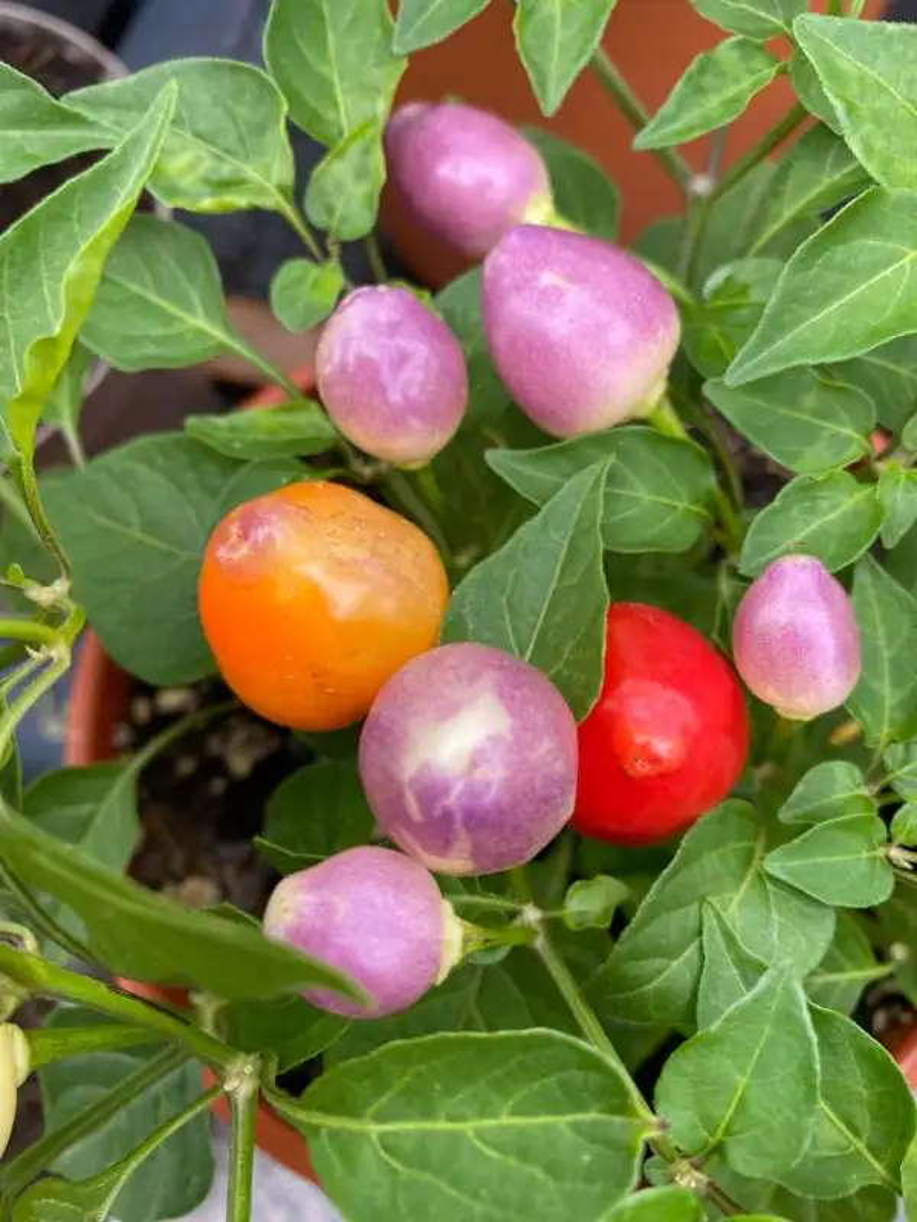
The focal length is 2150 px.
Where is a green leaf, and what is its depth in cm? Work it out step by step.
Position in the image: (544, 594)
Opposite edges: (532, 662), (581, 472)
Apparent span = sqrt((581 - 532)**2 + (662 - 472)**2) = 196 px
Physical span ~ 1.7 cm
Distance = focal length * physical span / apparent span = 2150 * 1.7 / 196 = 18.6 cm
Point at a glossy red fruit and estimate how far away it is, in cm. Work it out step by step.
Position in the image: (659, 732)
Opposite edges: (638, 842), (677, 619)
Apparent span = sqrt((677 - 638)**2 + (842 - 619)**2) = 226 px
Physical span ~ 2.0 cm
Distance = focal length * physical span / apparent span = 2150 * 2.0 / 226 = 19.0 cm
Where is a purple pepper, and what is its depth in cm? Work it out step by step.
Position in the image: (469, 758)
Opposite edges: (445, 645), (494, 871)
Apparent span = sqrt((494 - 445)**2 + (871 - 645)**2) = 231 px
Physical span ~ 1.8 cm
Distance = focal length * physical span / apparent span = 2150 * 1.8 / 231 = 16.8 cm
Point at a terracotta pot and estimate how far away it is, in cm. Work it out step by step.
Position in the image: (95, 746)
Opposite edges: (248, 404), (278, 1161)
Apparent span = sqrt((278 - 248)**2 + (1161 - 404)**2) = 758 px
Physical span ~ 8.5 cm
Distance = focal length * physical span / apparent span = 2150 * 8.5 / 758 = 24.1 cm
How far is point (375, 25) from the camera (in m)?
0.20
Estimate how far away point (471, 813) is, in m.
0.17
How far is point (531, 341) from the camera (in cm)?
18.5
